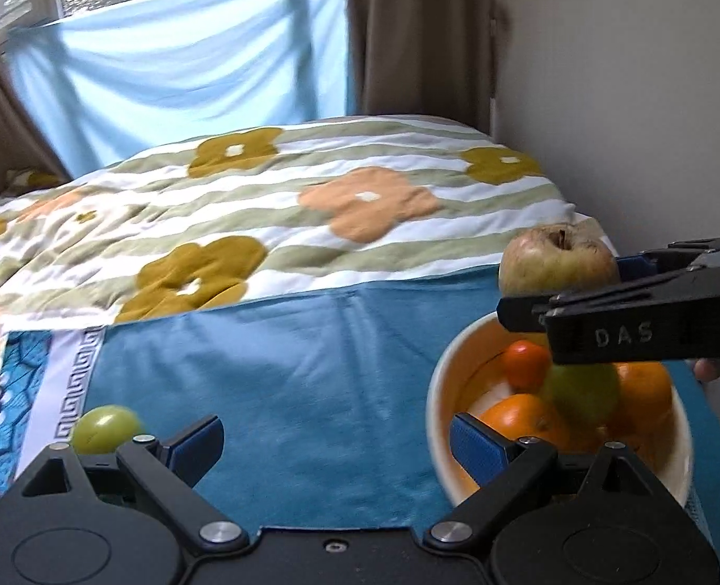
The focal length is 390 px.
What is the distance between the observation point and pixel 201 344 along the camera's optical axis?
305 mm

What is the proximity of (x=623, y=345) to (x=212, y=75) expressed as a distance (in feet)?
5.084

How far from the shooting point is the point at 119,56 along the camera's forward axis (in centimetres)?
106.3

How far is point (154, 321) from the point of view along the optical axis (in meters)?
0.325

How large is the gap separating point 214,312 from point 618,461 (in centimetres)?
32.2

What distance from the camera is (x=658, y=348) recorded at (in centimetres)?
10.3

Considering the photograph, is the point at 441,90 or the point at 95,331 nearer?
the point at 95,331

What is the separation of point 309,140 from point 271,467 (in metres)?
0.990

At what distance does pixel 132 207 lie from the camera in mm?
867

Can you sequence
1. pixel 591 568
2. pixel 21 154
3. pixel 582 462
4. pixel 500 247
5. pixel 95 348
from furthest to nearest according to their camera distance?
pixel 21 154, pixel 500 247, pixel 95 348, pixel 582 462, pixel 591 568

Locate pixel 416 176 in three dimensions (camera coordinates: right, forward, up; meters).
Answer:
(0.138, 0.910, 0.281)

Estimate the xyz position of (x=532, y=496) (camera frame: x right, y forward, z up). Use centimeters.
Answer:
(4.1, 7.6, -4.6)

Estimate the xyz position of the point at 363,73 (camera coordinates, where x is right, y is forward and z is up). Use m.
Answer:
(0.022, 1.286, 0.812)

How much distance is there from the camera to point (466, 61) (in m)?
1.242

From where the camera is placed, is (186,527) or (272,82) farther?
(272,82)

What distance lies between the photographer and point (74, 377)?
0.275m

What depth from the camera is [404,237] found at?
747mm

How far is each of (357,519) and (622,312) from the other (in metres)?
0.181

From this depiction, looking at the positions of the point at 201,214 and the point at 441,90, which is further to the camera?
the point at 441,90

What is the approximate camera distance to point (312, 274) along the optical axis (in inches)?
26.35

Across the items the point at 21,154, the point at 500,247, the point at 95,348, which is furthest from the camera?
the point at 21,154

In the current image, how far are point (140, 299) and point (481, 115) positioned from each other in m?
1.311

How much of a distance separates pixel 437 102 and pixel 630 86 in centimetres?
79.0
